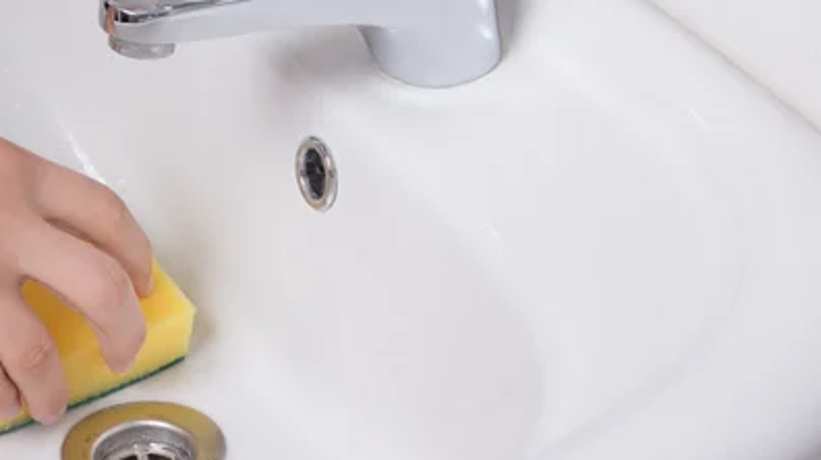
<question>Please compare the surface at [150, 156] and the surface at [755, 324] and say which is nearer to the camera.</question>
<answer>surface at [755, 324]</answer>
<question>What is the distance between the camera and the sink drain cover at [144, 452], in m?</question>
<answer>0.996</answer>
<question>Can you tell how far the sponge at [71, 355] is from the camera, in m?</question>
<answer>0.978</answer>
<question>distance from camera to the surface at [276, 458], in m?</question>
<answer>0.983</answer>
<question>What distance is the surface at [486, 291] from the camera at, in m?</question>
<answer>0.904</answer>
